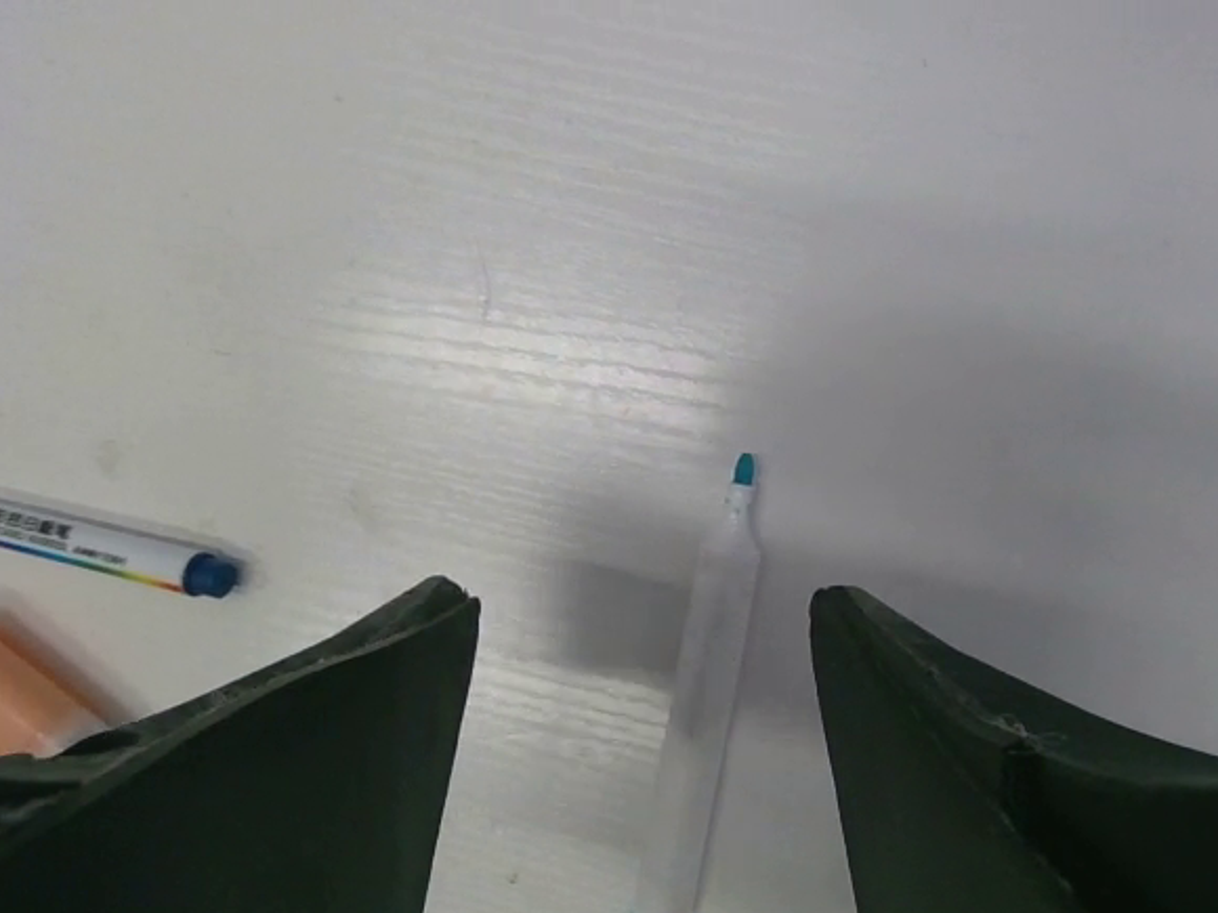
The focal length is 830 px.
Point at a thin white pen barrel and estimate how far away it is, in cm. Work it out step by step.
Pixel: (727, 567)
Edges: (671, 707), (731, 719)
Size in pixels = sqrt((731 - 671)**2 + (719 - 707)**2) = 61 px
Actual size ~ 1.3 cm
Depth = focal length * actual size / size in pixels = 830 * 1.3 / 61 = 17.7 cm
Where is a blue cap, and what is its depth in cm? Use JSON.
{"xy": [208, 576], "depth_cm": 18.8}
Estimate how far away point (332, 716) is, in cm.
8.5
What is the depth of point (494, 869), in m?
0.19
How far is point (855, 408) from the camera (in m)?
0.17
